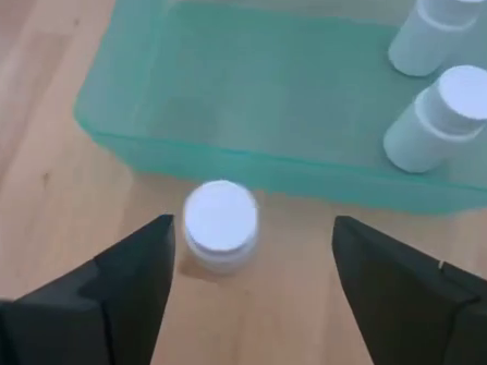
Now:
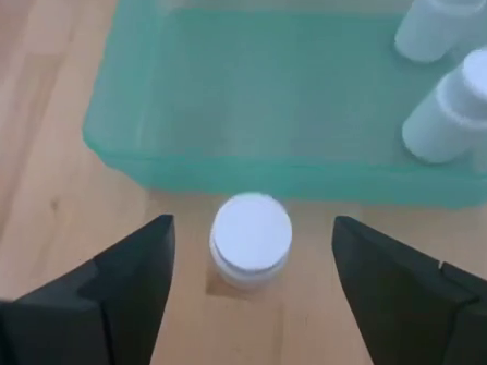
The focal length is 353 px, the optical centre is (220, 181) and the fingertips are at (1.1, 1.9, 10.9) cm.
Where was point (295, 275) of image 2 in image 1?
[264, 261]
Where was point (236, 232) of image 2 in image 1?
[206, 216]
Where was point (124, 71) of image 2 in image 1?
[122, 57]
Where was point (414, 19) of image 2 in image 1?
[407, 33]
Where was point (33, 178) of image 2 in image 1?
[28, 150]
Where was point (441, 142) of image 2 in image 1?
[418, 152]
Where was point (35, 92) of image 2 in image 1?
[38, 68]
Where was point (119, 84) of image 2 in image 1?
[115, 68]
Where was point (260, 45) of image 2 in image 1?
[258, 44]
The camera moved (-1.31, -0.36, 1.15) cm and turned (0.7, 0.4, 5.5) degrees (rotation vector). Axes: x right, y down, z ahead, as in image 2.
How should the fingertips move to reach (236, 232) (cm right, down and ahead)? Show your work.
Match in image 1: (206, 216)
Lens distortion: small
Corrected for the turn = (206, 216) rotated by (-0.7, -0.4, -5.5) degrees = (207, 222)
Disparity in x = 207 - 236 = -29 px
Pixels from centre = 207 - 220 = -13 px
Depth = (focal length × move right - pixels from centre × move ahead) / disparity = (353 × (-1.31) - (-13) × 1.15) / (-29) = (-462.43 - (-14.95)) / (-29) = -447.48 / (-29) = 15.4 cm
Right of the camera = (x - centre x) × depth / focal length = (236 - 220) × 15.4 / 353 = 0.7 cm
Down from the camera = (y - centre y) × depth / focal length = (232 - 181) × 15.4 / 353 = 2.2 cm
Offset = (right, down, depth) - fingertips = (0.7, 2.2, 15.4) - (1.1, 1.9, 10.9) = (-0.4, 0.3, 4.5) cm
Between the fingers? no
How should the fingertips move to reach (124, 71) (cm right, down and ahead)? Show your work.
Match in image 1: (122, 57)
Lens distortion: small
Corrected for the turn = (122, 57) rotated by (-0.7, -0.4, -5.5) degrees = (109, 72)
Disparity in x = 109 - 124 = -15 px
Pixels from centre = 109 - 220 = -111 px
Depth = (focal length × move right - pixels from centre × move ahead) / disparity = (353 × (-1.31) - (-111) × 1.15) / (-15) = (-462.43 - (-127.65)) / (-15) = -334.78 / (-15) = 22.3 cm
Right of the camera = (x - centre x) × depth / focal length = (124 - 220) × 22.3 / 353 = -6.1 cm
Down from the camera = (y - centre y) × depth / focal length = (71 - 181) × 22.3 / 353 = -6.9 cm
Offset = (right, down, depth) - fingertips = (-6.1, -6.9, 22.3) - (1.1, 1.9, 10.9) = (-7.2, -8.8, 11.4) cm
Between the fingers? no
